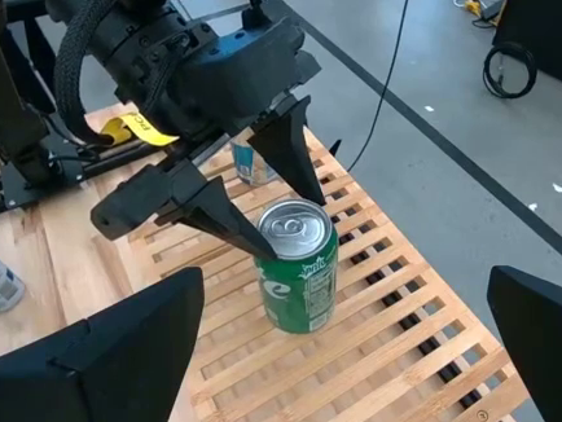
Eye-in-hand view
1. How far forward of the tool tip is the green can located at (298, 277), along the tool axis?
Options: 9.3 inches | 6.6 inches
6.6 inches
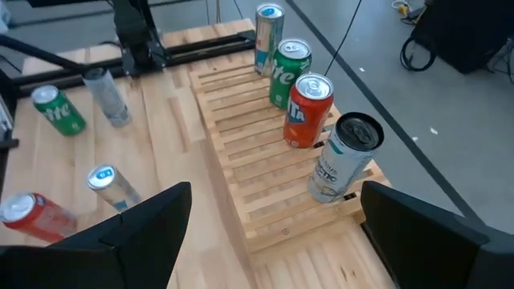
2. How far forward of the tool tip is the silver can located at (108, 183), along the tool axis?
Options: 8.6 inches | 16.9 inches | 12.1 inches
12.1 inches
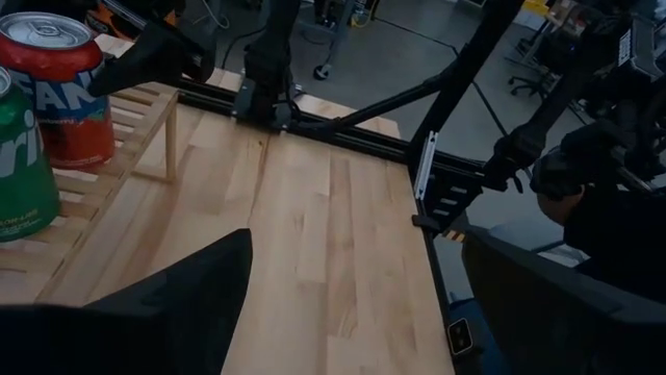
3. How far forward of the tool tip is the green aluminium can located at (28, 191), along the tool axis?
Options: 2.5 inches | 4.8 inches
4.8 inches
